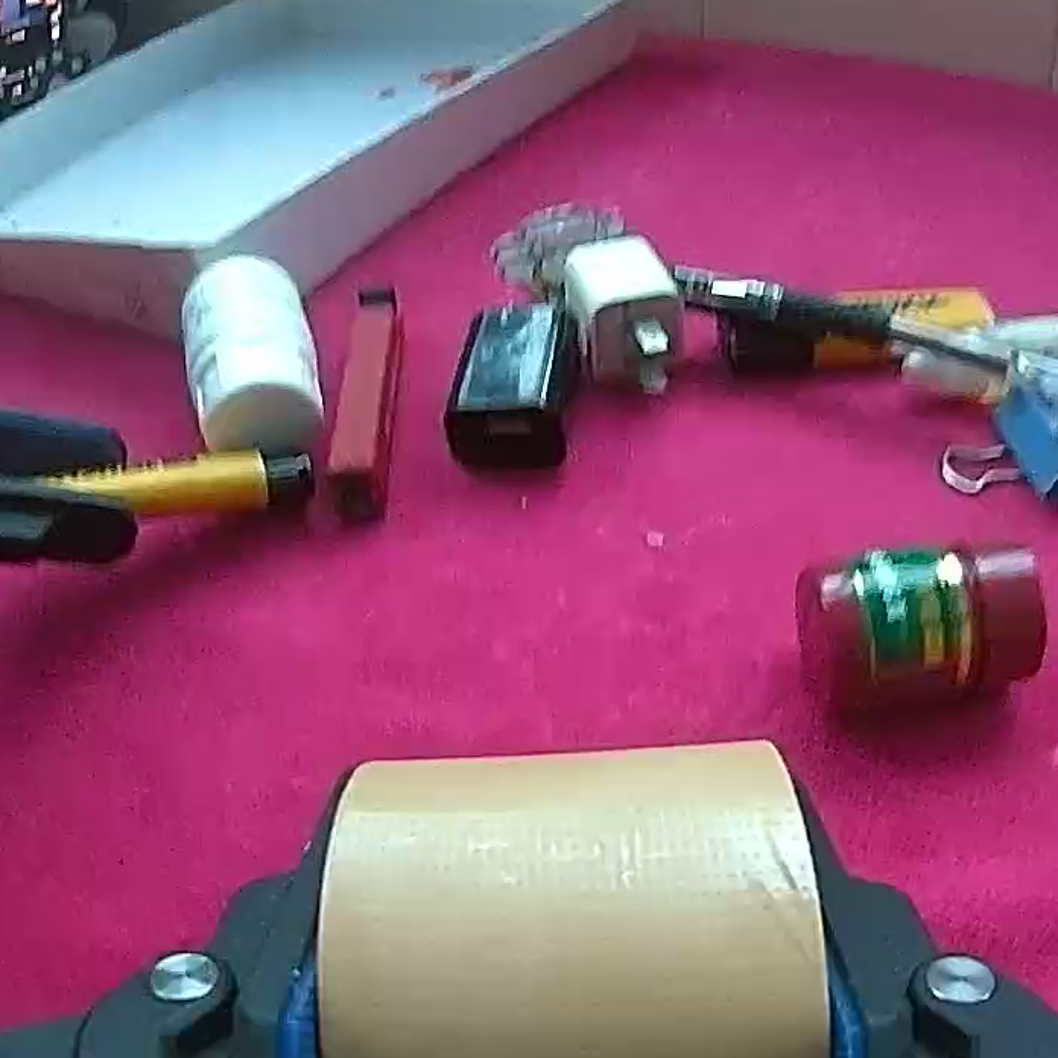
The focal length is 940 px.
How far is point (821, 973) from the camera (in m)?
0.078
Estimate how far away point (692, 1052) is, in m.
0.076
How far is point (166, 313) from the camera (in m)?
0.273
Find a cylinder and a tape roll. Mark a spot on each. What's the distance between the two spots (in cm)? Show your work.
Cylinder: pixel (897, 628), depth ~ 15.5 cm
Tape roll: pixel (567, 958), depth ~ 7.9 cm
Difference in the image plane ~ 6.1 cm
Depth difference = 15.5 - 7.9 = 7.6 cm
Distance = sqrt(difference in the image plane**2 + depth difference**2) = sqrt(6.1**2 + 7.6**2) = 9.7 cm
